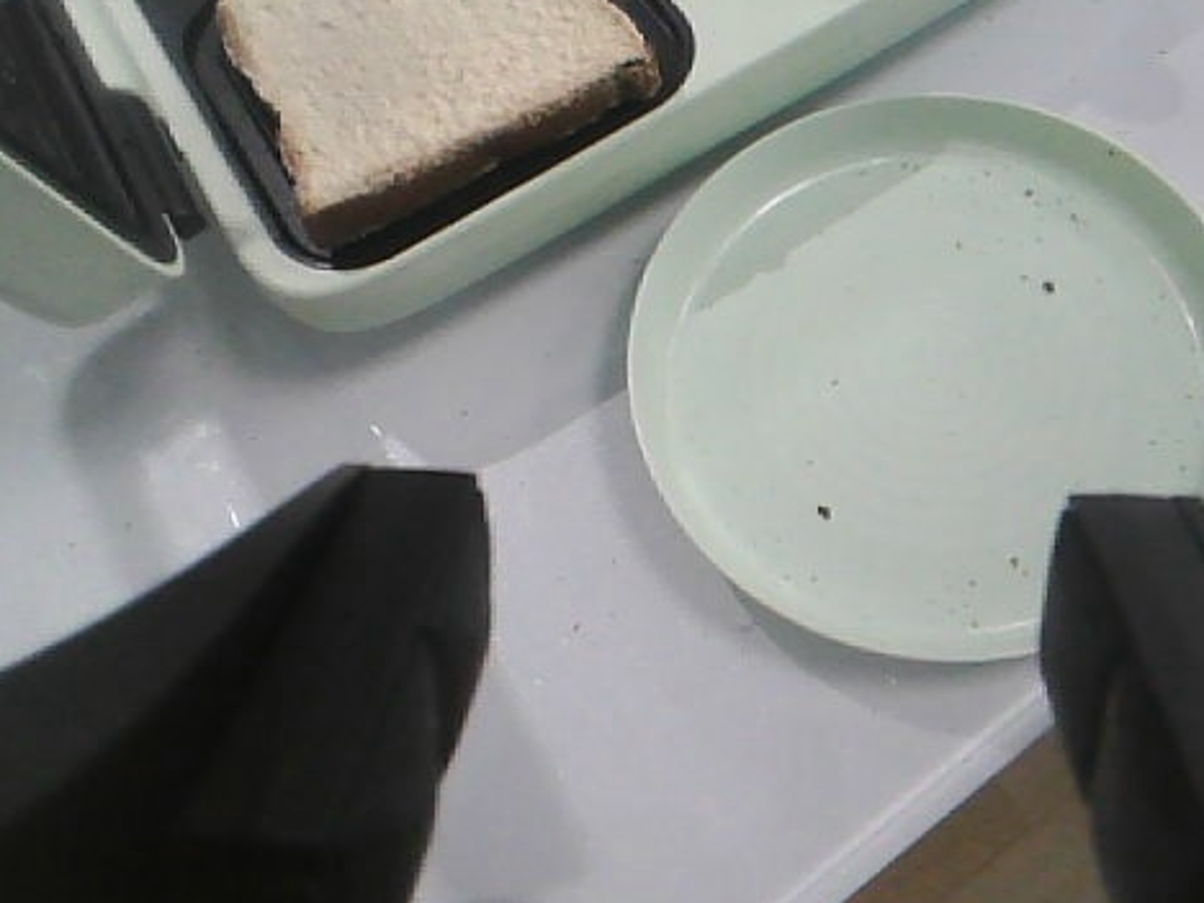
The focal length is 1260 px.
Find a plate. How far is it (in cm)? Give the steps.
Location: (927, 317)
Edges: (696, 545), (1170, 191)
Span in the image = sqrt((1170 - 696)^2 + (545 - 191)^2) = 592 px
Actual span: about 18.4 cm
Distance from the camera = focal length * actual span / span in the image = 1260 * 18.4 / 592 = 39.2 cm
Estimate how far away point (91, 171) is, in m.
0.301
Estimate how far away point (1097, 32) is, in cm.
45.6
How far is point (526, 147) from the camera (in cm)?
36.4
